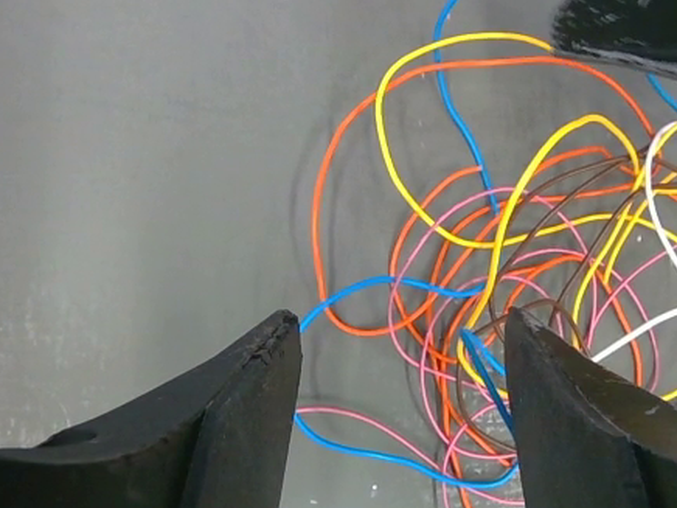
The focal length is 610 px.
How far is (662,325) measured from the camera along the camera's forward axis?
0.761 ft

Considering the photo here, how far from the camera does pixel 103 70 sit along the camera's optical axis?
21.8 centimetres

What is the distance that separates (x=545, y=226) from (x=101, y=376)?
0.550 feet

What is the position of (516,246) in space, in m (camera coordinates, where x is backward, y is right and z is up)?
(-0.229, 0.069, 0.003)

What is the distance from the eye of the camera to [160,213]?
0.21 m

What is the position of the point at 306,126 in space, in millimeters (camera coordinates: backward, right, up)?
(-224, -11, 47)

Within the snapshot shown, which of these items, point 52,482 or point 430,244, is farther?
point 430,244

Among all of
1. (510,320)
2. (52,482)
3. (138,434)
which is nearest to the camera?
(52,482)

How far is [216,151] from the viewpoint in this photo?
0.22 m

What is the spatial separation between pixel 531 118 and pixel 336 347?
11.8cm

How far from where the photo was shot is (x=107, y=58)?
0.717 ft

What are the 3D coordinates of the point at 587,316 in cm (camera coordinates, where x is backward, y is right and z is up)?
(-22.8, 9.7, -2.4)

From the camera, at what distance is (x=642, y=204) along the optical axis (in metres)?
0.23

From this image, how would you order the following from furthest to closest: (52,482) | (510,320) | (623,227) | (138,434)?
1. (623,227)
2. (510,320)
3. (138,434)
4. (52,482)

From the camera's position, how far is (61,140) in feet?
0.70

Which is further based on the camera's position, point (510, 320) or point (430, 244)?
point (430, 244)

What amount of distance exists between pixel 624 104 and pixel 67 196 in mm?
216

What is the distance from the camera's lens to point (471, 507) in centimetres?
21.5

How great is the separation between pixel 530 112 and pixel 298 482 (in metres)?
0.16

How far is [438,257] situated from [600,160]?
8.1 centimetres

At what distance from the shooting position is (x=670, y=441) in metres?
0.07

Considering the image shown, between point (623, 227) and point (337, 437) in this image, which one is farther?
point (623, 227)

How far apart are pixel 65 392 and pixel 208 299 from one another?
0.174 ft
